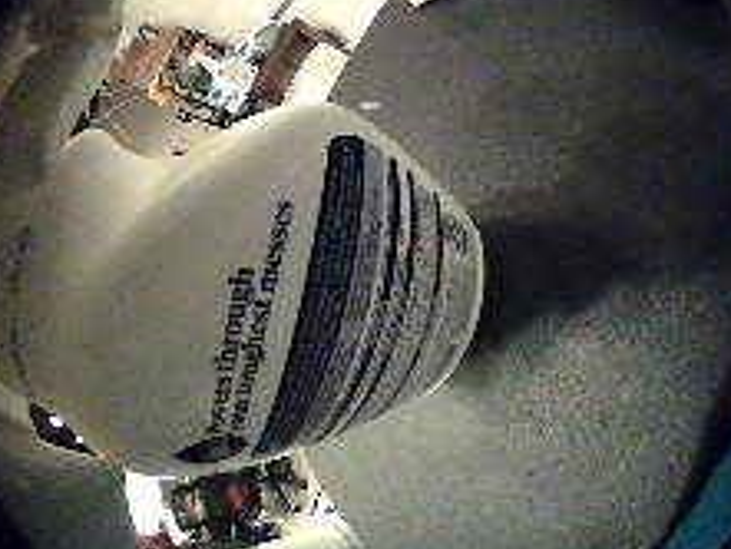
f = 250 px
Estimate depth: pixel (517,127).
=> Approx. 12.6 cm
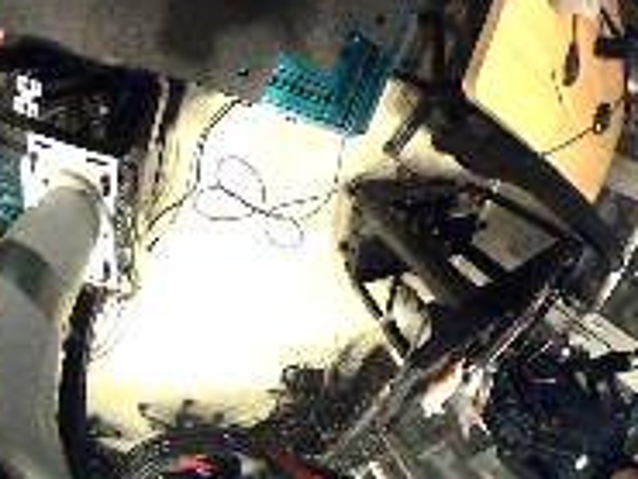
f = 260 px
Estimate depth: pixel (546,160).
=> Approx. 42.0 cm
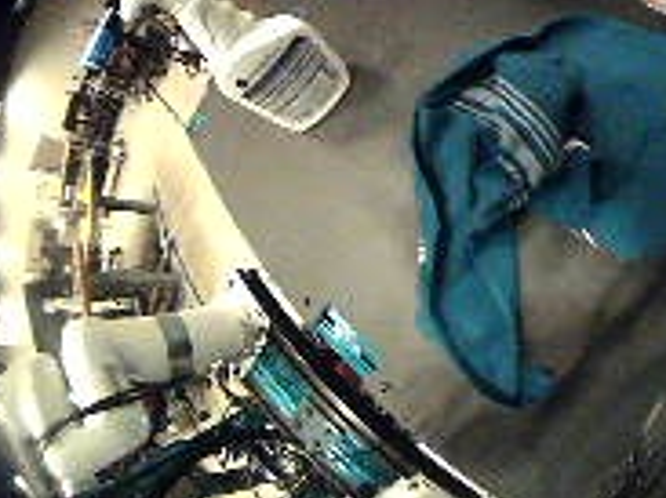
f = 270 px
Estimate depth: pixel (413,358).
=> Approx. 26.7 cm
